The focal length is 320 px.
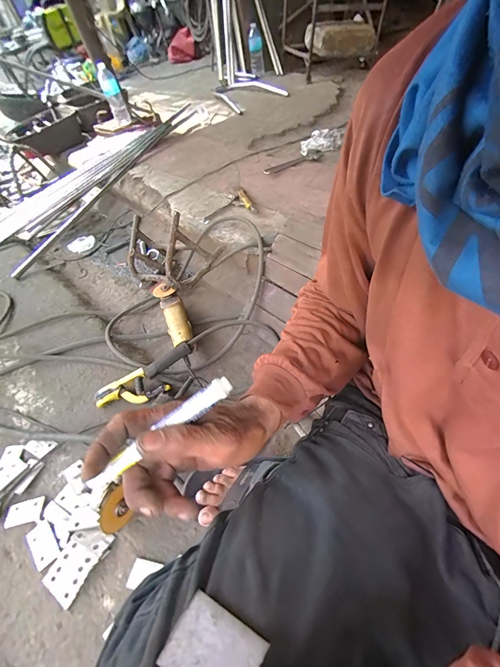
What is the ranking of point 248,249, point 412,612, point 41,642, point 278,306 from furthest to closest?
point 248,249, point 278,306, point 41,642, point 412,612

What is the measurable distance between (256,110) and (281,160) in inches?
27.59

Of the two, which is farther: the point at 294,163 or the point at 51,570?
the point at 294,163

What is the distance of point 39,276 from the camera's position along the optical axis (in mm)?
1193

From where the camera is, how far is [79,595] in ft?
1.653

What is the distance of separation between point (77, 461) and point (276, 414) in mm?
562

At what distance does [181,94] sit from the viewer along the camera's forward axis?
216.9 cm

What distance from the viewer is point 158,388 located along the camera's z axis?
0.749m

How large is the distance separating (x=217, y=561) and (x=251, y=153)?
150.9cm

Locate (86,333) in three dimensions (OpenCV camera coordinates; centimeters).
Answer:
(-48.6, -0.1, 93.4)

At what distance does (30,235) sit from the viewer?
4.700ft

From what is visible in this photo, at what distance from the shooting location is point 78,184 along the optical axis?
148.8 centimetres

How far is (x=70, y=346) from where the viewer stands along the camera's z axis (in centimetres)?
89.2

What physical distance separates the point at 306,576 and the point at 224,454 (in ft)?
0.334

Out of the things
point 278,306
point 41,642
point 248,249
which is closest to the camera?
point 41,642

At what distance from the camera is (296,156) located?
1324 mm

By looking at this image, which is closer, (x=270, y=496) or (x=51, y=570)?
(x=270, y=496)

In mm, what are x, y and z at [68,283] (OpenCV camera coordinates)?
(-686, -190, 1189)

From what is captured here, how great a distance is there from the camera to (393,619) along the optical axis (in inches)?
9.69

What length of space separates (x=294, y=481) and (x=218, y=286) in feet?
2.724

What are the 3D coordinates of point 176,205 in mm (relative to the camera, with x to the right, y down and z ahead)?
(-278, -482, 1186)

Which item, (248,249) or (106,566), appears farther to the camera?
(248,249)

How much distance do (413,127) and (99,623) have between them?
704mm
